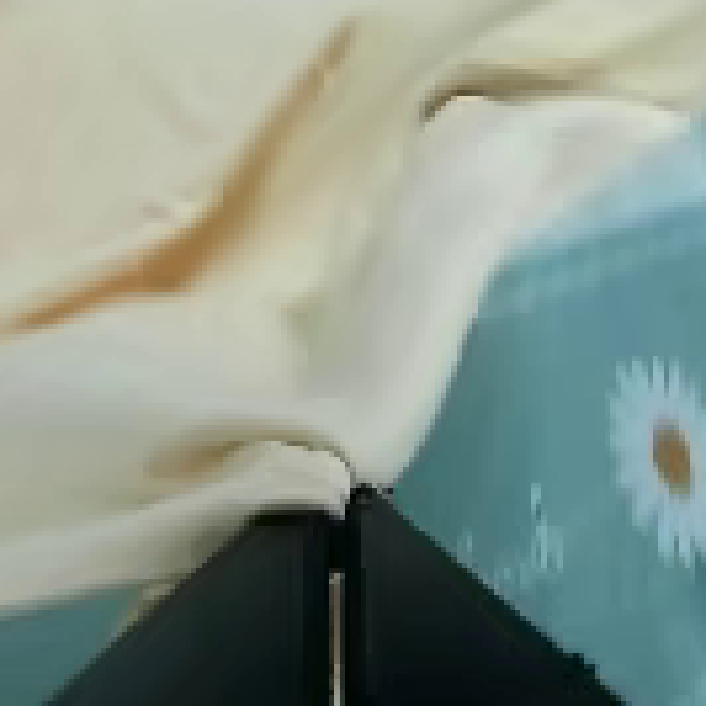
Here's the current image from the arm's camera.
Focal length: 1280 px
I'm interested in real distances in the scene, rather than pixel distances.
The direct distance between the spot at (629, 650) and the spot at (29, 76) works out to 0.431 metres.
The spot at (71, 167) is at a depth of 0.507 metres.
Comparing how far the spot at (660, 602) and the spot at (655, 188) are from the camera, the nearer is the spot at (660, 602).
